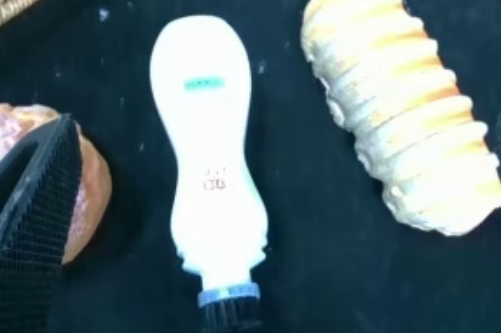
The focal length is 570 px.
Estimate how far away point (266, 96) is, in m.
0.302
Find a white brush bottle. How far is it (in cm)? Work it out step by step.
Position in the image: (201, 61)
Edge pixels: (192, 16), (232, 330)
Span in pixels = sqrt((232 - 192)**2 + (330 - 16)**2) = 317 px
True span ~ 14.8 cm
Depth = focal length * true span / span in pixels = 570 * 14.8 / 317 = 26.6 cm
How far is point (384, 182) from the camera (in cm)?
27.6
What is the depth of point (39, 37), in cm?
30.1
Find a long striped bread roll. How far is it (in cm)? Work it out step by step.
Position in the image: (398, 105)
Edge pixels: (353, 134), (453, 73)
Span in pixels = sqrt((453 - 353)**2 + (134 - 73)**2) = 117 px
True span ~ 5.8 cm
Depth = focal length * true span / span in pixels = 570 * 5.8 / 117 = 28.3 cm
